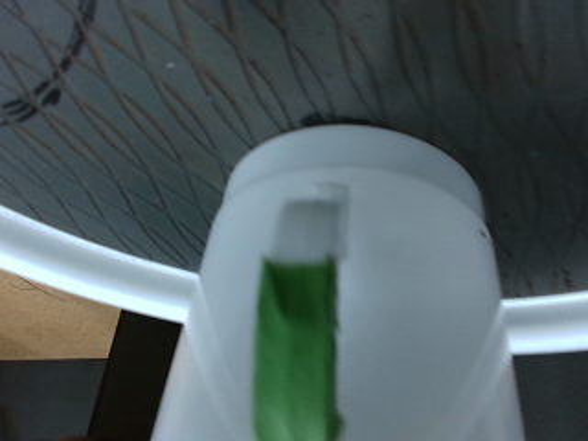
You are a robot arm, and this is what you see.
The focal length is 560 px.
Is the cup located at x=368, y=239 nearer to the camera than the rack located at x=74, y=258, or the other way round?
The cup
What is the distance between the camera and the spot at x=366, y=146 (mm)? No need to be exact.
116 mm
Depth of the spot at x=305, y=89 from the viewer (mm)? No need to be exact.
112 mm
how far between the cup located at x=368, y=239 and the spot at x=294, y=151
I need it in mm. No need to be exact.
27 mm
